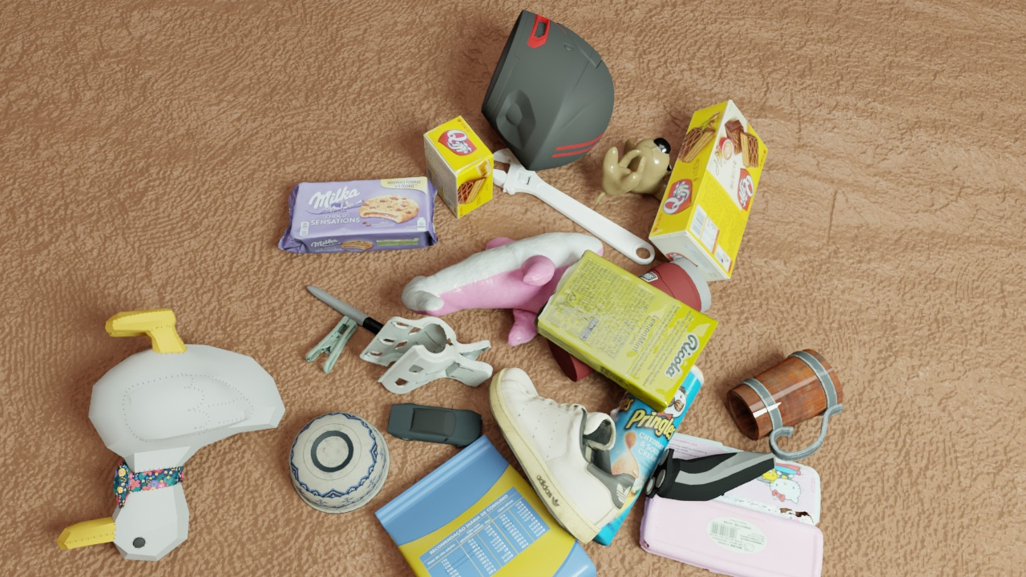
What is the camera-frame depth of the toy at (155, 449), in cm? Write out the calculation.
Edge pixels: (174, 314), (121, 555)
Real span across the line of sight ~ 27.4 cm
Span in pixels = sqrt((174 - 121)**2 + (555 - 314)**2) = 247 px
Focal length ~ 740 px
Depth = focal length * real span / span in pixels = 740 * 27.4 / 247 = 82.1 cm
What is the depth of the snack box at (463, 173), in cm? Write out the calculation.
Edge pixels: (434, 128), (485, 203)
Real span across the line of sight ~ 12.4 cm
Span in pixels = sqrt((485 - 434)**2 + (203 - 128)**2) = 91 px
Depth = focal length * real span / span in pixels = 740 * 12.4 / 91 = 100.8 cm
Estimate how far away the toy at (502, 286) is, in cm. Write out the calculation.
Edge pixels: (432, 315), (596, 238)
Real span across the line of sight ~ 22.8 cm
Span in pixels = sqrt((596 - 432)**2 + (315 - 238)**2) = 181 px
Depth = focal length * real span / span in pixels = 740 * 22.8 / 181 = 93.2 cm
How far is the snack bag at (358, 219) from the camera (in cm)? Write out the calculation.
Edge pixels: (277, 244), (436, 235)
Real span across the line of sight ~ 21.3 cm
Span in pixels = sqrt((436 - 277)**2 + (244 - 235)**2) = 159 px
Depth = focal length * real span / span in pixels = 740 * 21.3 / 159 = 99.1 cm
